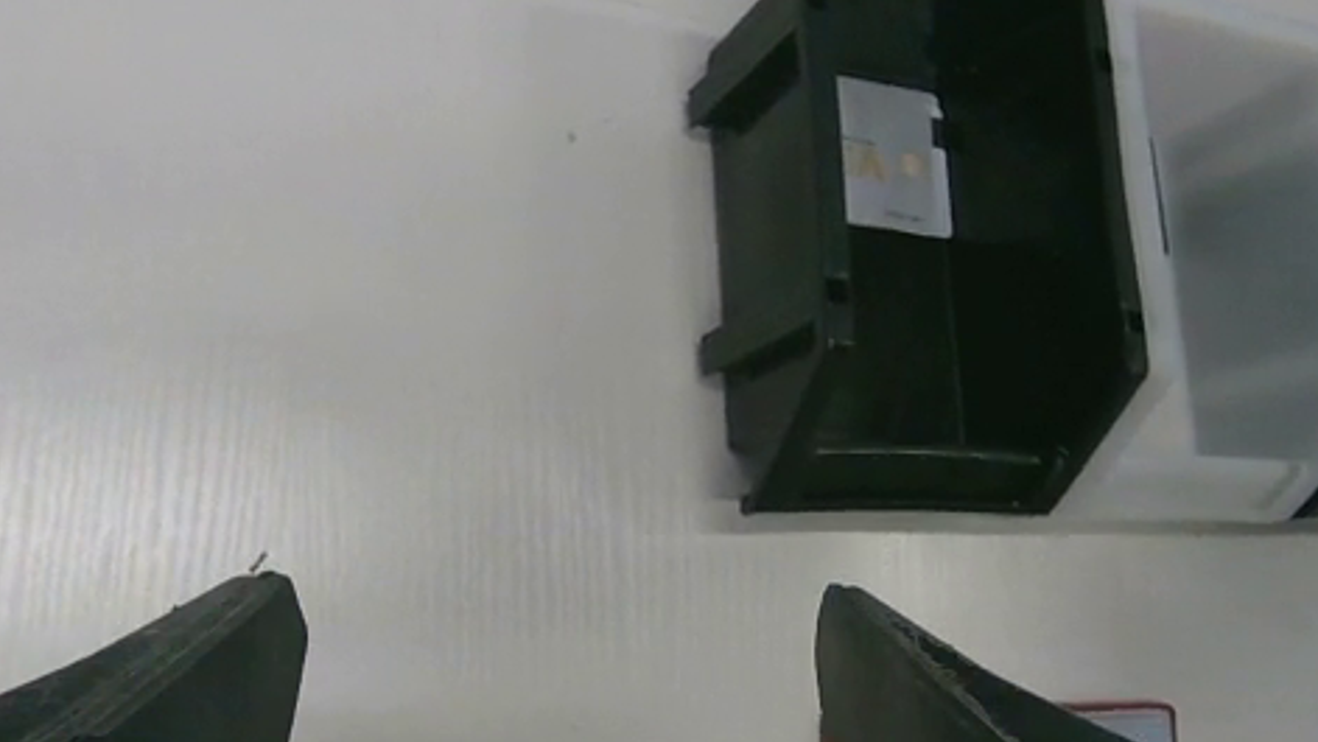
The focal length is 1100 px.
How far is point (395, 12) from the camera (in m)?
0.357
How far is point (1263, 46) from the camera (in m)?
0.399
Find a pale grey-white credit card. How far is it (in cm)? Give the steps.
Location: (896, 172)
Edge pixels: (890, 87), (899, 227)
Span in pixels = sqrt((899 - 890)^2 + (227 - 87)^2) = 140 px
Actual span ≈ 5.5 cm
Depth = focal length * actual span / span in pixels = 1100 * 5.5 / 140 = 43.2 cm
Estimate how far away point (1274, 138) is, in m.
0.427
